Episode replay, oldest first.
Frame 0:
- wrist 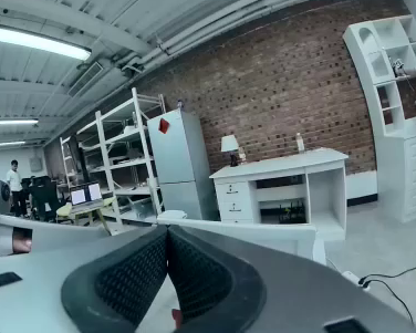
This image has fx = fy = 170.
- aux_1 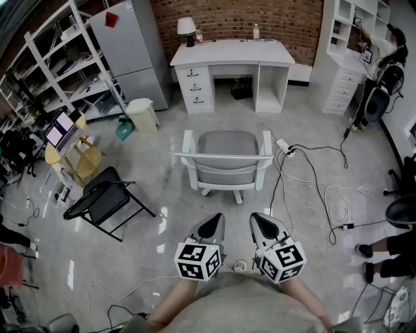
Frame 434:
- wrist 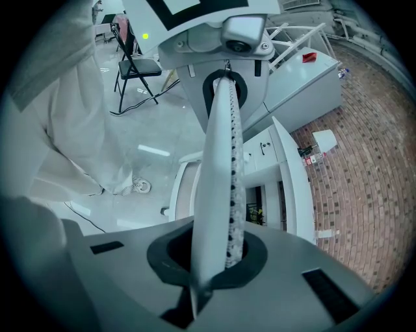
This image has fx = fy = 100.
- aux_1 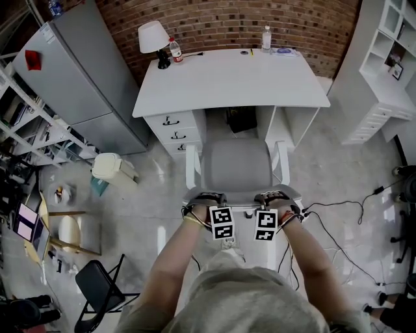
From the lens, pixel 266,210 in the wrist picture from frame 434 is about 1.1m away.
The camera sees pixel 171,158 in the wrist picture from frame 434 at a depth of 0.9m.
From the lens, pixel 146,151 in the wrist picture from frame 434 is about 0.8m away.
